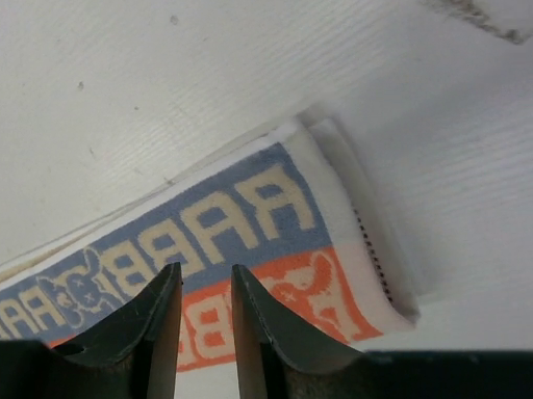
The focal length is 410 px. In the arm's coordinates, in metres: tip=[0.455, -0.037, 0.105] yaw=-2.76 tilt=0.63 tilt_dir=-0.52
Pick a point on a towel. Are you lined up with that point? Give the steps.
Towel: pixel (269, 208)
Where the gripper would land if lowered straight down: (273, 197)
Offset right in the image ≈ -0.003 m
Offset up in the image ≈ -0.007 m
Image right, in the arm's axes = (cos(yaw), sin(yaw)) = (cos(-2.76), sin(-2.76)) = (-0.928, -0.372)
Image up, in the arm's axes = (-sin(yaw), cos(yaw)) = (0.372, -0.928)
Move = offset right * image right + offset up * image up = -0.003 * (-0.928, -0.372) + (-0.007) * (0.372, -0.928) = (0.000, 0.008) m
Target = tip + move = (0.455, -0.037) + (0.000, 0.008) = (0.455, -0.029) m
Length of the move = sqrt(0.000^2 + 0.008^2) = 0.008 m
Lined up (within 0.02 m)? 0.008 < 0.02, so yes
